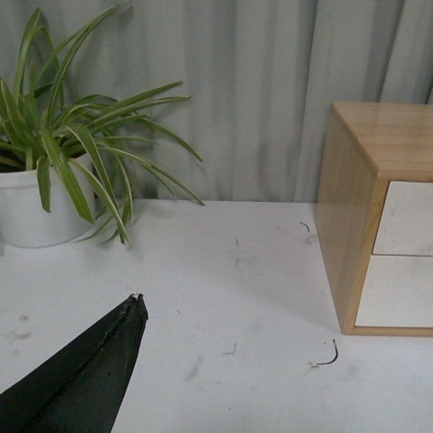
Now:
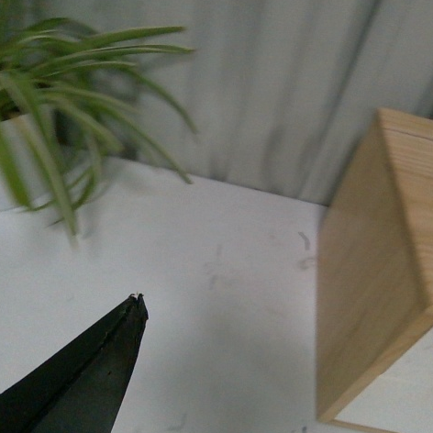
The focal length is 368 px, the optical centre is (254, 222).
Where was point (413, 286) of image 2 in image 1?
[368, 171]
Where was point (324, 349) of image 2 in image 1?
[336, 281]
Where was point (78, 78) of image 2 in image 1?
[110, 133]
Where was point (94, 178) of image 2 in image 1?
[129, 206]
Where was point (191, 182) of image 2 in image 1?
[204, 204]
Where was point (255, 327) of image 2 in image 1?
[278, 285]
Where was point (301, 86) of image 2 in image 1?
[273, 105]
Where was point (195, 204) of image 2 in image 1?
[211, 217]
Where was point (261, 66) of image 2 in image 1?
[241, 97]
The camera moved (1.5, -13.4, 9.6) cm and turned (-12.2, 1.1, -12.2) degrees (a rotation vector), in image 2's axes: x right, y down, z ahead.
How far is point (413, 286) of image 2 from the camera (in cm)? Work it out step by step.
Match in image 1: (368, 171)
Lens distortion: small
Corrected for the turn = (368, 171) rotated by (12.2, -1.1, 12.2) degrees = (382, 115)
Shift in y = 115 - 286 = -171 px
Pixels from centre = 115 - 222 = -107 px
Depth = (focal length * move down - pixels from centre * move ahead) / shift = (368 * (-13.4) - (-107) * 9.6) / (-171) = (-4931.2 - (-1027.2)) / (-171) = -3904 / (-171) = 22.8 cm
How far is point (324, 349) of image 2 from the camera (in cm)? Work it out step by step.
Match in image 1: (336, 281)
Lens distortion: small
Corrected for the turn = (336, 281) rotated by (12.2, -1.1, 12.2) degrees = (322, 218)
Shift in y = 218 - 349 = -131 px
Pixels from centre = 218 - 222 = -4 px
Depth = (focal length * move down - pixels from centre * move ahead) / shift = (368 * (-13.4) - (-4) * 9.6) / (-131) = (-4931.2 - (-38.4)) / (-131) = -4892.8 / (-131) = 37.3 cm
